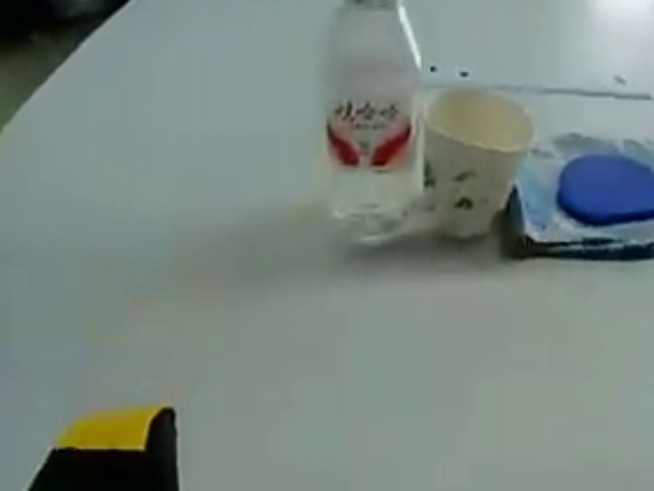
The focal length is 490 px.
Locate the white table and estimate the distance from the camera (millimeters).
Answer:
(385, 387), 246 millimeters

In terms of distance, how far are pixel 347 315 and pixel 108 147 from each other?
281 mm

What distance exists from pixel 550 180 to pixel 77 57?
23.69 inches

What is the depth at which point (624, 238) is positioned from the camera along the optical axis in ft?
0.975

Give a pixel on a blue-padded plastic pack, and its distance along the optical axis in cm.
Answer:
(624, 198), 31.8 cm

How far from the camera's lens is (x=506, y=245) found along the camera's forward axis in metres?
0.310

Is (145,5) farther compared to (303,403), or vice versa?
(145,5)

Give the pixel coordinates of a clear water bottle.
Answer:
[368, 96]

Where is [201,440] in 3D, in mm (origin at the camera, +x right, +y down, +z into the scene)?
(-67, 97, 230)

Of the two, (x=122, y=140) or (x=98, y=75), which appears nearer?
(x=122, y=140)

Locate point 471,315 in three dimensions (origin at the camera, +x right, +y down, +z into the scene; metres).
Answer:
(0.082, 0.041, 0.274)

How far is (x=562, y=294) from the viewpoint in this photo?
0.278m

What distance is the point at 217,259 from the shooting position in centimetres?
31.5

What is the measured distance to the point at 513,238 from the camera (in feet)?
1.029

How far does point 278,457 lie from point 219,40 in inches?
19.92

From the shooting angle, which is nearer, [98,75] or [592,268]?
[592,268]

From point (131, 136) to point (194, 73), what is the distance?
12.4 centimetres

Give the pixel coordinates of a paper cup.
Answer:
(475,157)

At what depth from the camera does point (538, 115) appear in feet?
1.396

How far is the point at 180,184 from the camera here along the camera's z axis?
371mm

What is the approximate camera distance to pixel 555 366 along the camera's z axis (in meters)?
0.244
